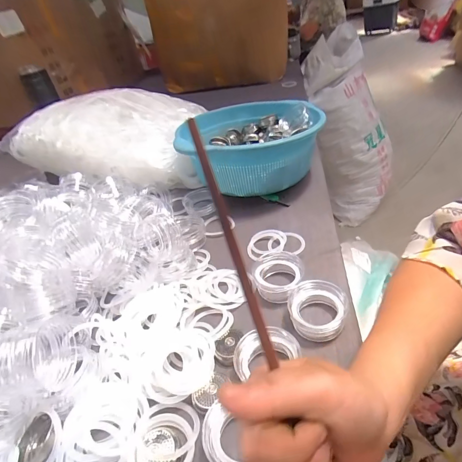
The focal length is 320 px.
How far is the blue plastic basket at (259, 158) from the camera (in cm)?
65.0
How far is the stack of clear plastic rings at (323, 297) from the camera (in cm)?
38.3
